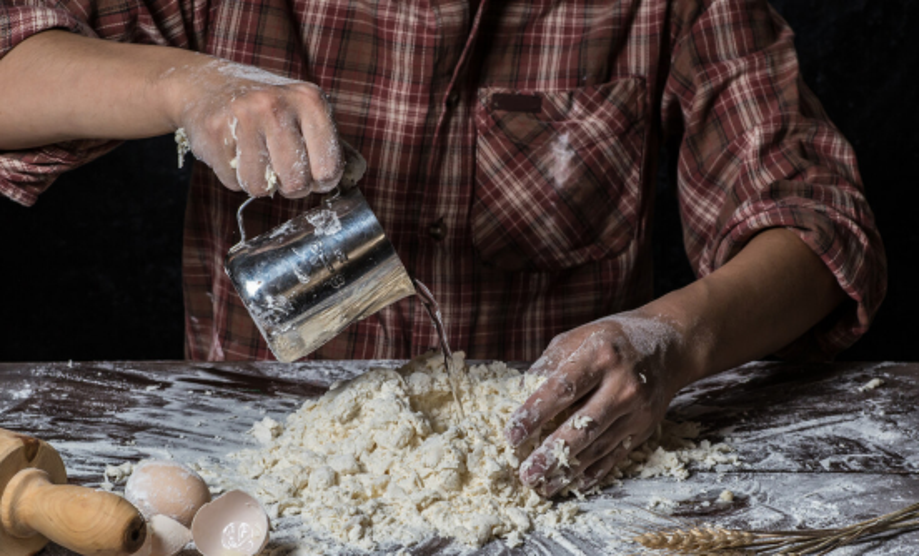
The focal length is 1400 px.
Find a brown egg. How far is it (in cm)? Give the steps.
Pixel: (167, 490)
Edges: (129, 481), (208, 501)
Apparent span = sqrt((208 - 129)^2 + (501 - 481)^2) = 81 px
True span: about 4.9 cm
Depth = focal length * true span / apparent span = 1400 * 4.9 / 81 = 84.7 cm
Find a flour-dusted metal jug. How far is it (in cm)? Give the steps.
Pixel: (317, 273)
Edges: (245, 305), (388, 240)
Apparent span = sqrt((388 - 245)^2 + (305 - 240)^2) = 157 px
True span: about 9.6 cm
Depth = focal length * true span / apparent span = 1400 * 9.6 / 157 = 85.6 cm
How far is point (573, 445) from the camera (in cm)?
87.0
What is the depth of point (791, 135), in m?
1.108
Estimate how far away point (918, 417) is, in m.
0.992
